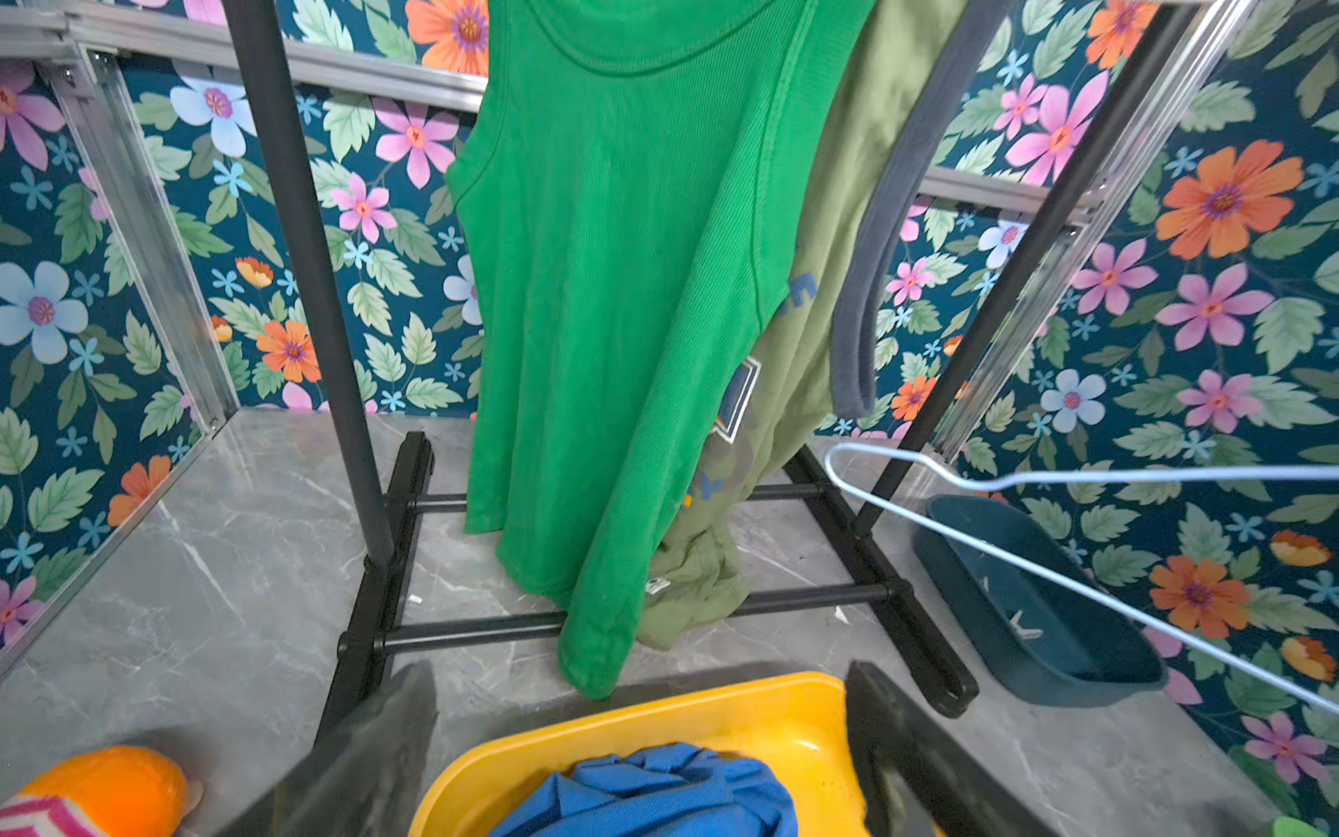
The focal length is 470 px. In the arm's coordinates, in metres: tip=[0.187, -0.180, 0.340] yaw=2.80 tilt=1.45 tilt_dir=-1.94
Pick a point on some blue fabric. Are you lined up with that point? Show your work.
Blue fabric: at (671, 792)
Where the gripper would land if lowered straight down: below the picture
Error right in the picture: about 0.069 m
Error up in the picture: about 0.081 m
Picture right, in the arm's axes = (cos(yaw), sin(yaw)) = (cos(2.80), sin(2.80)) = (-0.942, 0.335)
Picture up, in the arm's axes = (-sin(yaw), cos(yaw)) = (-0.335, -0.942)
Move = error right * picture right + error up * picture up = 0.069 * (-0.942, 0.335) + 0.081 * (-0.335, -0.942) = (-0.092, -0.053) m
Target = tip + move = (0.187, -0.180) + (-0.092, -0.053) = (0.095, -0.233) m
Length of the move = sqrt((-0.092)^2 + (-0.053)^2) = 0.106 m
Lined up (within 0.02 m)? 0.106 >= 0.02, so no
